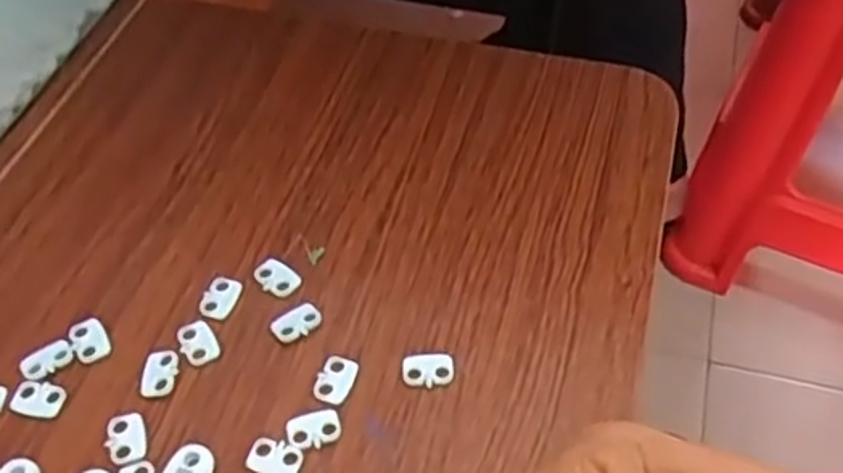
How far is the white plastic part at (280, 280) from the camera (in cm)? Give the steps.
Endpoints: (260, 263), (292, 293)
Physical span ≈ 1.7 cm
Span in the image = √((292 − 260)² + (293 − 263)²) = 44 px
Focal length ≈ 900 px
Distance from the camera = focal length × physical span / span in the image = 900 × 1.7 / 44 = 34.8 cm
